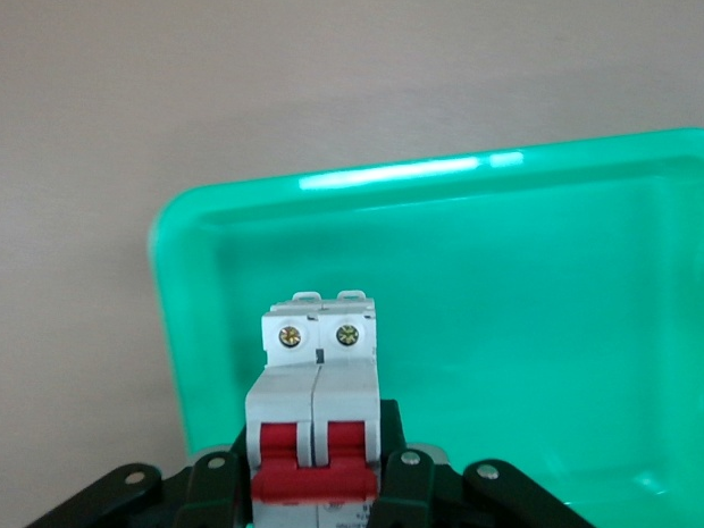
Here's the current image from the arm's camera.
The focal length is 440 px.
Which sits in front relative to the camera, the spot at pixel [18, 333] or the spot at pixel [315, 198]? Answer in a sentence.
Between the spot at pixel [18, 333] and the spot at pixel [315, 198], the one closer to the camera is the spot at pixel [315, 198].

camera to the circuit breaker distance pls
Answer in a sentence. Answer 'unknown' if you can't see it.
The photo places the circuit breaker at a depth of 12.3 cm.

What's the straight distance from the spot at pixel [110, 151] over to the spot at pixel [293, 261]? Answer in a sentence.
The spot at pixel [293, 261] lies at a distance from the spot at pixel [110, 151] of about 12.9 cm.

